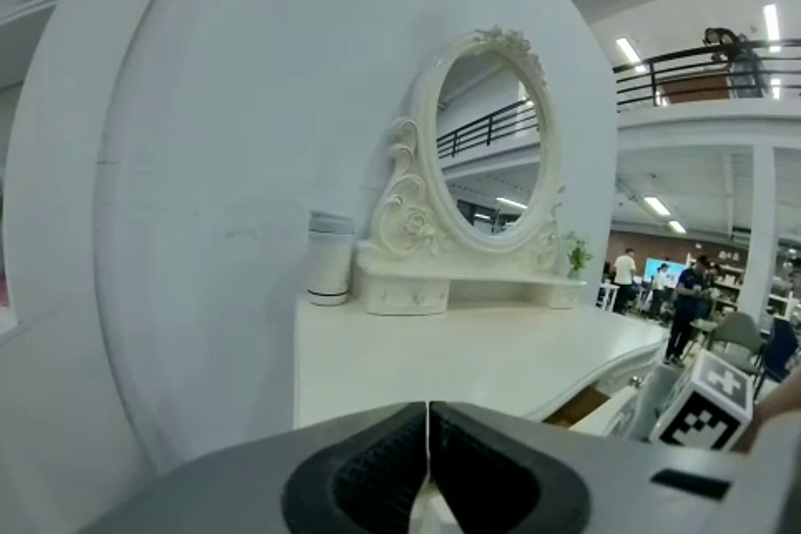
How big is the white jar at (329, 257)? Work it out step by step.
Actual size ≈ 16.2 cm
Endpoints: (326, 297), (333, 214)
Apparent size = √((333 − 326)² + (297 − 214)²) = 83 px
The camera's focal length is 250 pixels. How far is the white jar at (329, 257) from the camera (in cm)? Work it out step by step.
Depth = focal length × actual size / apparent size = 250 × 16.2 / 83 = 48.8 cm
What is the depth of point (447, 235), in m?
0.634
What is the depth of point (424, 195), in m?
0.576
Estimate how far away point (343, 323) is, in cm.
41.0
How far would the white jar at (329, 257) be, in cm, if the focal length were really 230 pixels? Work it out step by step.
Depth = focal length × actual size / apparent size = 230 × 16.2 / 83 = 44.9 cm
